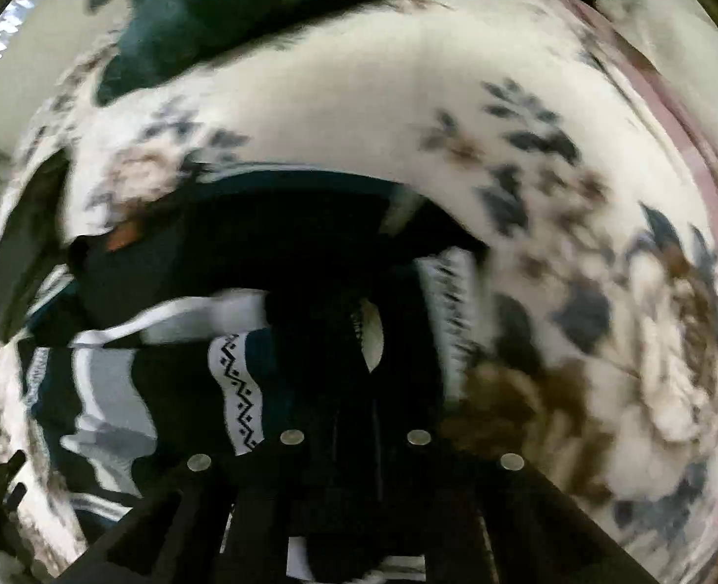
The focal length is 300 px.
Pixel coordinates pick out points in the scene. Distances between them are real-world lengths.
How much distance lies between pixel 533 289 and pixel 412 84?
17.4cm

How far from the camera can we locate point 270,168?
175 millimetres

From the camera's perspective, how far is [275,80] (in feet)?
0.714

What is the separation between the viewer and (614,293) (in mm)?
145

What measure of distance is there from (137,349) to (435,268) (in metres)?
0.212

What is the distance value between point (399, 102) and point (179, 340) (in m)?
0.226

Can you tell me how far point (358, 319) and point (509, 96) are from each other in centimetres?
20.6

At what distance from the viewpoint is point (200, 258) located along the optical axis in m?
0.178

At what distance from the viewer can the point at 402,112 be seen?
189 mm

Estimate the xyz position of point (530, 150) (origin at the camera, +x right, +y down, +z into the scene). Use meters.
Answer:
(0.119, -0.098, 0.169)

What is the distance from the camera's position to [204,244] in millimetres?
179

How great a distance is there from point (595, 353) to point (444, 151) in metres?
0.161

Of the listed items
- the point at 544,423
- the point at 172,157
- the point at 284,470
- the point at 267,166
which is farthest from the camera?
the point at 172,157

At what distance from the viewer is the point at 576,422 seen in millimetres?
134

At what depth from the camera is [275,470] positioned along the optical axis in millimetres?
69

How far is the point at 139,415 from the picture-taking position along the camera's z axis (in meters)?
0.169

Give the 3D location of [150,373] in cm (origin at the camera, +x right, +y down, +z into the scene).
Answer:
(-14.8, 5.7, 17.2)

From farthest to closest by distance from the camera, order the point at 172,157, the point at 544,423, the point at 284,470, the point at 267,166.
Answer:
the point at 172,157, the point at 267,166, the point at 544,423, the point at 284,470

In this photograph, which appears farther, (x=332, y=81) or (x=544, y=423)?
(x=332, y=81)

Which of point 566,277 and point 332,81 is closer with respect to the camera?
point 566,277

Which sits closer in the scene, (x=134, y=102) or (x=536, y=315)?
(x=536, y=315)

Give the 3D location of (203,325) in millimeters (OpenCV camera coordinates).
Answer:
(-95, 20, 167)

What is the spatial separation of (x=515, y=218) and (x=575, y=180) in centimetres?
6.4
